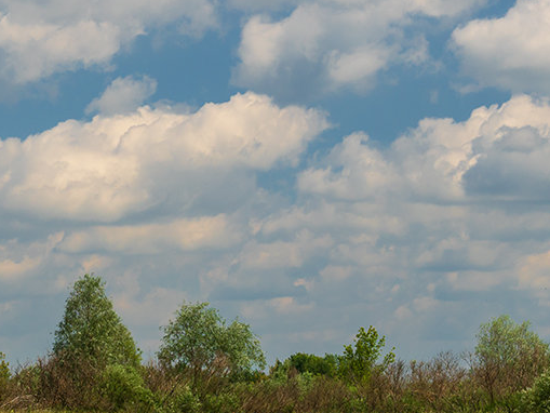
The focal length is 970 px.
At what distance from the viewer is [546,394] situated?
3443 centimetres

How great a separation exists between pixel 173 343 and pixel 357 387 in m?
13.3

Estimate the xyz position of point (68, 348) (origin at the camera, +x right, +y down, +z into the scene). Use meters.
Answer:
(-9.54, 6.57, 45.32)

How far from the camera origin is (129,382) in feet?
115

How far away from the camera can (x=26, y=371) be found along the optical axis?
37.5 meters

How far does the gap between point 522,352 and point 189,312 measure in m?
17.6

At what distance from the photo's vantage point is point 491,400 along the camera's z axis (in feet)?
126

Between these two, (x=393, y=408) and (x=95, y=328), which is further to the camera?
(x=95, y=328)

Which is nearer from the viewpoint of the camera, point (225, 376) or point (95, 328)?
point (225, 376)

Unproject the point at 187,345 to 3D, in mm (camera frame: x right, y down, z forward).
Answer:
(-4499, 7151, 50315)

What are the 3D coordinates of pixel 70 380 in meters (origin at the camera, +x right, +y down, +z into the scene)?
(-7.56, 6.42, 36.32)

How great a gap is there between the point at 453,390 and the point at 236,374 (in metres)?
8.92

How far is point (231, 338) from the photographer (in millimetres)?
49718

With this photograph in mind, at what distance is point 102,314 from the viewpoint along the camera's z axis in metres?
46.1

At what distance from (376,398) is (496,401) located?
15.6 feet

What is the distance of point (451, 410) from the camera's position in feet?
125

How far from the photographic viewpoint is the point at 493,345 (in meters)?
71.4

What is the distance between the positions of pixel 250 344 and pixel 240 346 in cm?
85

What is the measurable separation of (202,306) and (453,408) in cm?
1739

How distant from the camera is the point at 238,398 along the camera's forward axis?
35.8m
